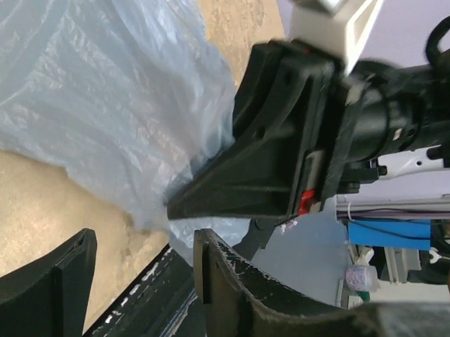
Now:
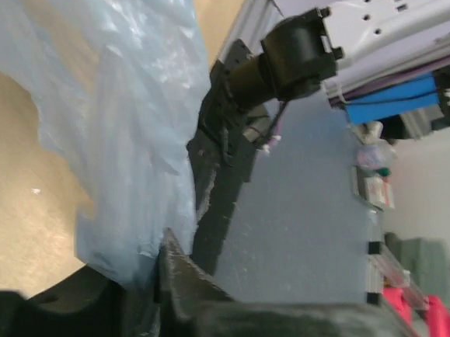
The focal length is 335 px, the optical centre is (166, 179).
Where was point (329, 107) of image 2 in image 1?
[335, 218]
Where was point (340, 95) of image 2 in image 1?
[348, 211]
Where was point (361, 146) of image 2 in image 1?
[351, 265]
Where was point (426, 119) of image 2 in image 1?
[405, 266]
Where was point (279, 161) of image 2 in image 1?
[289, 246]
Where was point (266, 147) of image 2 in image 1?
[283, 226]
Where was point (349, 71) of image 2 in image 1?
[364, 194]
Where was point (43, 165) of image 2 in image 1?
hidden
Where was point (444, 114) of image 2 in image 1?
[421, 268]
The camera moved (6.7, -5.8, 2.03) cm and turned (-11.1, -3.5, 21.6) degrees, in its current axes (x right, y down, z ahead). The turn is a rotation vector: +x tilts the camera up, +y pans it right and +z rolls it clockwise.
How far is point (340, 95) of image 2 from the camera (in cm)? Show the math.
Same point in image 1: (348, 211)
Lens distortion: small
Corrected for the turn = (348, 211) rotated by (11.1, 3.5, -21.6) degrees = (366, 70)
Parallax in x = 366 - 340 = 26 px
Pixels from centre = 366 - 166 = 200 px
Depth = (focal length * move right - pixels from centre * move ahead) / parallax = (335 * 6.7 - 200 * 2.03) / 26 = (2244.5 - 406) / 26 = 1838.5 / 26 = 70.7 cm
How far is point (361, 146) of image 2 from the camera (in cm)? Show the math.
Same point in image 1: (351, 265)
Lens distortion: small
Corrected for the turn = (351, 265) rotated by (11.1, 3.5, -21.6) degrees = (383, 123)
Parallax in y = 123 - 146 = -23 px
Pixels from centre = 123 - 179 = -56 px
Depth = (focal length * move down - pixels from centre * move ahead) / parallax = (335 * (-5.8) - (-56) * 2.03) / (-23) = (-1943 - (-113.68)) / (-23) = -1829.32 / (-23) = 79.5 cm
